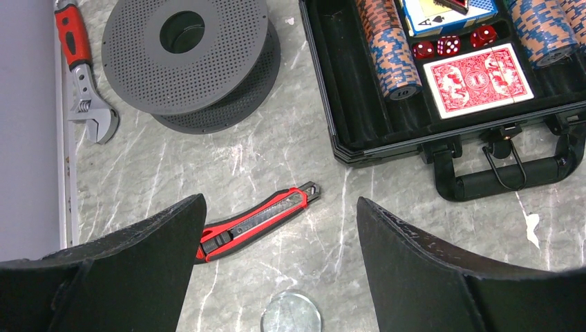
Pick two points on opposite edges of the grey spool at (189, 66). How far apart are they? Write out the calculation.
Actual size: about 18.4 cm
Endpoints: (104, 66), (265, 66)
Size in pixels = 265 - 104 = 161 px
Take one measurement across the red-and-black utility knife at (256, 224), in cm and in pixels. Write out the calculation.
Actual size: about 3.2 cm
Endpoints: (250, 210), (262, 236)
Size in pixels = sqrt((262 - 250)^2 + (236 - 210)^2) = 29 px
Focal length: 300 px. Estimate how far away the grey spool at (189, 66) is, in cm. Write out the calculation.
Depth = focal length * actual size / size in pixels = 300 * 18.4 / 161 = 34.3 cm
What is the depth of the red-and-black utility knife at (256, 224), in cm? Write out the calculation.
Depth = focal length * actual size / size in pixels = 300 * 3.2 / 29 = 33.1 cm
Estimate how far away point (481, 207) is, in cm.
30.5
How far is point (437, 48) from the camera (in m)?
0.326
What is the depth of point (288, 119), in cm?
35.9
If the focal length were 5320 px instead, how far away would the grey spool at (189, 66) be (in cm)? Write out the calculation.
Depth = focal length * actual size / size in pixels = 5320 * 18.4 / 161 = 608.0 cm
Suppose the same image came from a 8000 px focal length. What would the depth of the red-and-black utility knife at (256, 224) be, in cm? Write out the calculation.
Depth = focal length * actual size / size in pixels = 8000 * 3.2 / 29 = 882.8 cm
